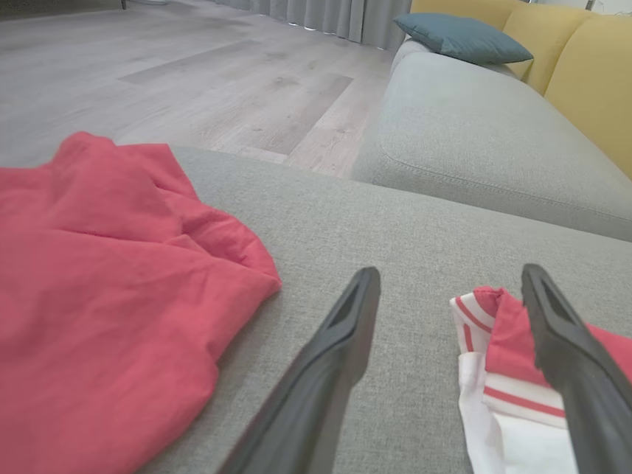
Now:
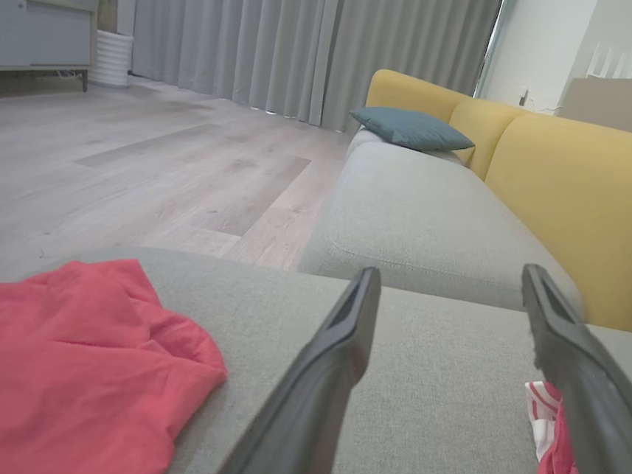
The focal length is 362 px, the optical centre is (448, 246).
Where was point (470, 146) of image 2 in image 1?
[528, 58]
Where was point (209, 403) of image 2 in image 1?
[260, 317]
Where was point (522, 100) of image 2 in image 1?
[589, 4]
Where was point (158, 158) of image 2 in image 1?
[201, 75]
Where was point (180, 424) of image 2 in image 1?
[224, 341]
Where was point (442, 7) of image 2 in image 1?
out of view
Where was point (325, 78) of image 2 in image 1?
out of view
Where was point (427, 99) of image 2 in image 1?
[477, 7]
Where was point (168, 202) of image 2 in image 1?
[213, 119]
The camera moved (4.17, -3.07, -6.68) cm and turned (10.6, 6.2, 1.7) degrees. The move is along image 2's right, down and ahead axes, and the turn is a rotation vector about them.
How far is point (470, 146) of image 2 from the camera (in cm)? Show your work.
Same point in image 1: (528, 58)
Lens distortion: small
Without the rotation = (528, 58) rotated by (-10.6, -6.2, -1.7) degrees = (479, 137)
Shift in x = 479 - 470 = 9 px, too small to triangulate
Depth ~ 184.0 cm
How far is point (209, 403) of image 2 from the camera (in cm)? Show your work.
Same point in image 1: (260, 317)
Lens distortion: too large to triangulate
Depth ~ 24.1 cm
